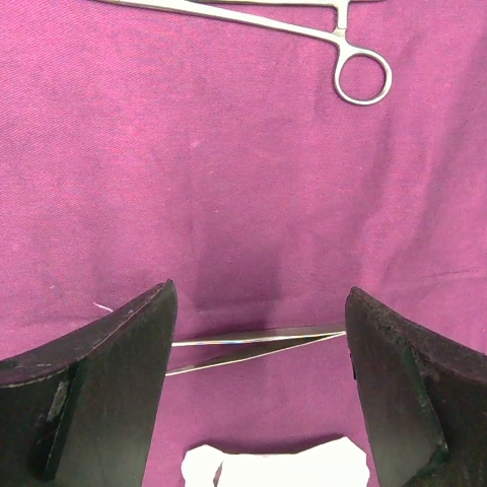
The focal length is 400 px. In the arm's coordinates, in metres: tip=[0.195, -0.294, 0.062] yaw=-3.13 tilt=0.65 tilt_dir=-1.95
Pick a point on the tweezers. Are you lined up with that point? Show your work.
Tweezers: pixel (265, 342)
Spot straight below the gripper: (232, 259)
Gap right in the image ≈ 0.016 m
Gap up in the image ≈ -0.046 m
Image right, in the arm's axes = (cos(yaw), sin(yaw)) = (cos(-3.13), sin(-3.13)) = (-1.000, -0.012)
Image up, in the arm's axes = (-sin(yaw), cos(yaw)) = (0.012, -1.000)
Move = gap right × image right + gap up × image up = 0.016 × (-1.000, -0.012) + (-0.046) × (0.012, -1.000) = (-0.017, 0.046) m
Goal = tip + move = (0.195, -0.294) + (-0.017, 0.046) = (0.178, -0.248) m
Distance to move = √((-0.017)² + 0.046²) = 0.049 m
Lined up (within 0.02 m)? 0.049 ≥ 0.02, so no
